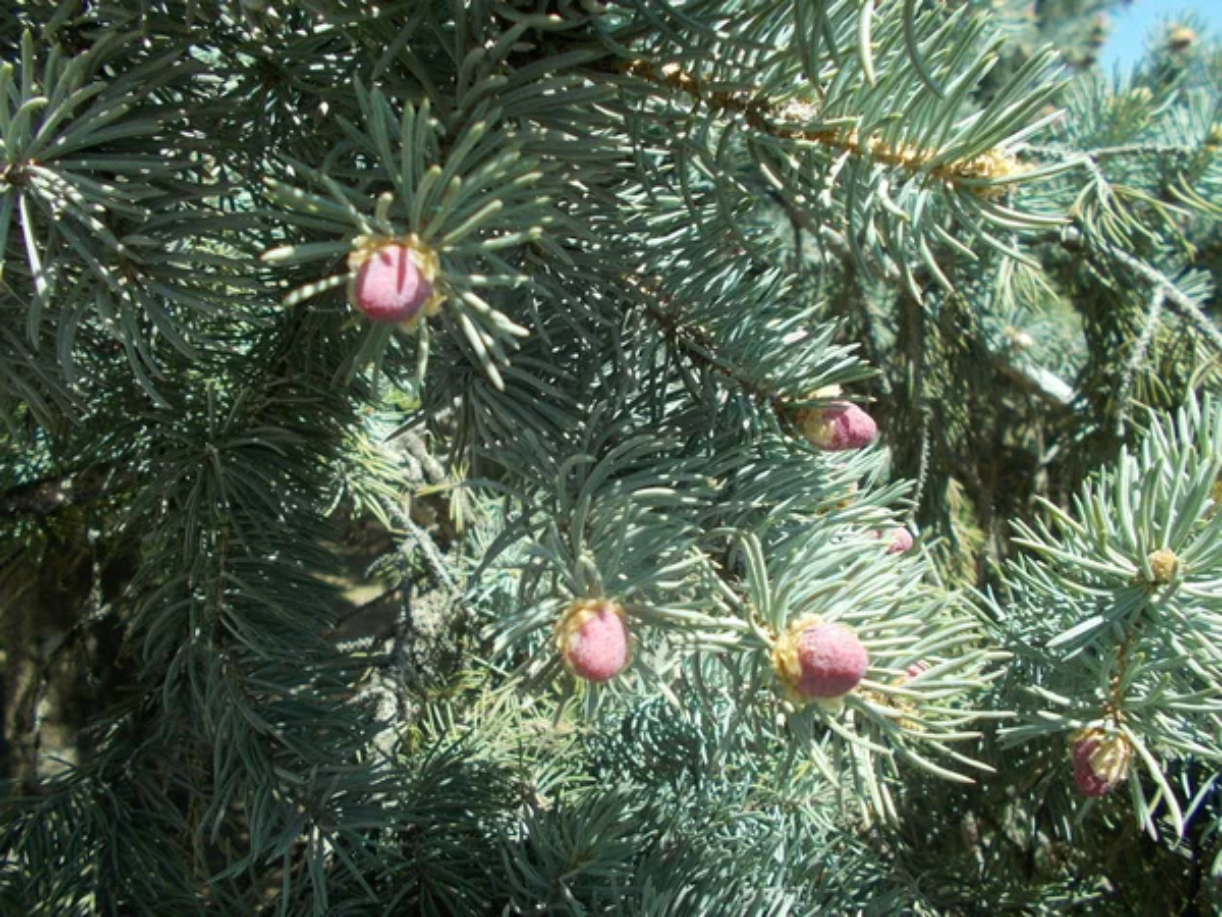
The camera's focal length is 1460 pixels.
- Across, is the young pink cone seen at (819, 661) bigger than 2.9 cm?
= No.
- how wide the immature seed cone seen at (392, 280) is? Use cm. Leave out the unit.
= 1.3
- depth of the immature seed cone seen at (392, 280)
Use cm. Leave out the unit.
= 21.0
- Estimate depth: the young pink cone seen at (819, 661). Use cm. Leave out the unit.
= 23.3
